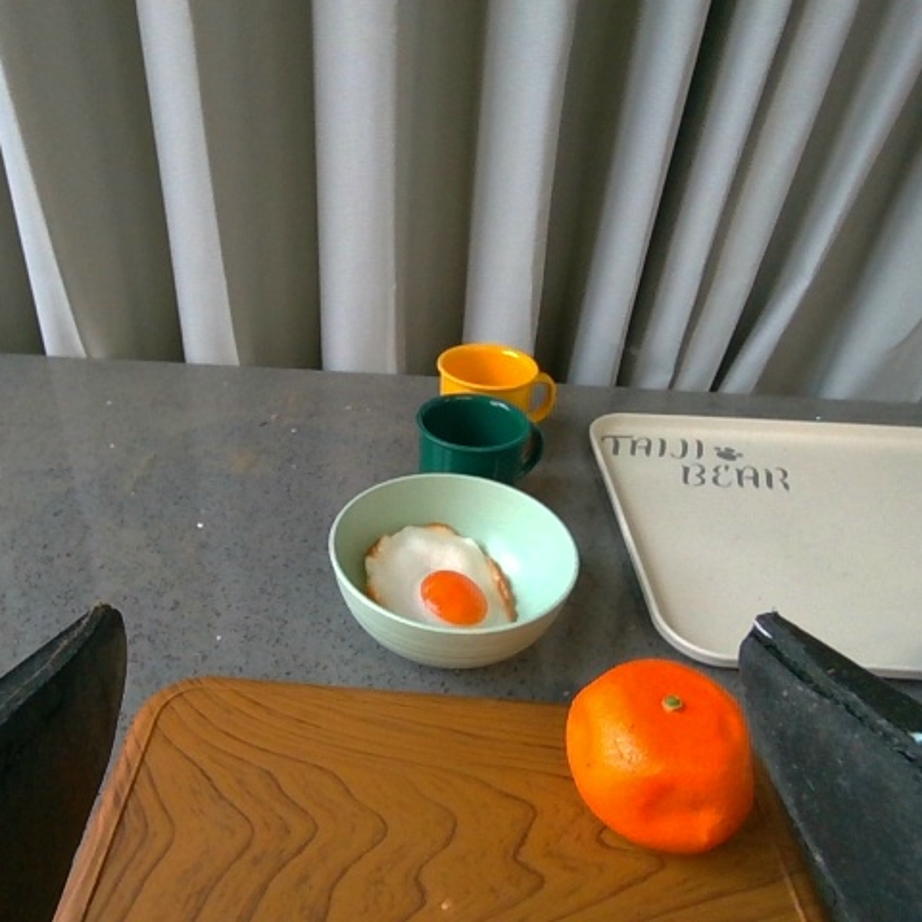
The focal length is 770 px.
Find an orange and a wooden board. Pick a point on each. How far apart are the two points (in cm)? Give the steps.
Orange: pixel (661, 755), depth: about 28.3 cm
Wooden board: pixel (379, 796), depth: about 32.5 cm
Difference in the image plane: about 10.9 cm
Depth difference = 32.5 - 28.3 = 4.2 cm
Distance = sqrt(difference in the image plane^2 + depth difference^2) = sqrt(10.9^2 + 4.2^2) = 11.7 cm
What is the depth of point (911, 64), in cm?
51.5
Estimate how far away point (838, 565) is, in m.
0.476
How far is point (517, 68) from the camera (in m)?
0.545
